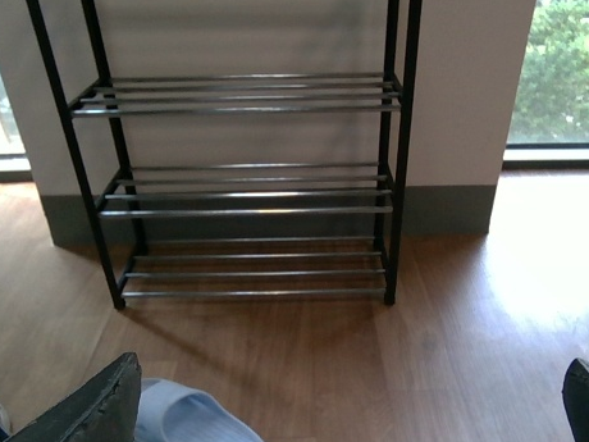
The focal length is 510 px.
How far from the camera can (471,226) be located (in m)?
1.088

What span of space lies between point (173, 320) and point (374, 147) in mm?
504

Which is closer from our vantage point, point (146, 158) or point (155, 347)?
point (155, 347)

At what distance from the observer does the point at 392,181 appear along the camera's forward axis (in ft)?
3.136

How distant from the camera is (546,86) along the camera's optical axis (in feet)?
4.373

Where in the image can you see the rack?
[247, 96]

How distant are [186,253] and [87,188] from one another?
12.01 inches

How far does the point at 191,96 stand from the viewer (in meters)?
0.919

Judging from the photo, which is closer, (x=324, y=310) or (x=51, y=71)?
(x=51, y=71)

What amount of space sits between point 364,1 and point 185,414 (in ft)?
2.267

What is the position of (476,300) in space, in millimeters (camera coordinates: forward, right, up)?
(900, 329, -143)

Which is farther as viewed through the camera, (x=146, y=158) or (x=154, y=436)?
(x=146, y=158)

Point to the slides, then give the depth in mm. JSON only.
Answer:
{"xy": [201, 437], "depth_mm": 639}

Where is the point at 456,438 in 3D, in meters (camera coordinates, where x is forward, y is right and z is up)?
(0.653, 0.216, -0.291)

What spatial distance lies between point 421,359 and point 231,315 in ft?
1.082

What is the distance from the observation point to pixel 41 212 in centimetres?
122.9

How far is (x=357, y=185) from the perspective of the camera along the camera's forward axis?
1.041 m

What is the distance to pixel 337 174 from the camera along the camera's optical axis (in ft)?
3.376

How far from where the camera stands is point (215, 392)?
29.06 inches
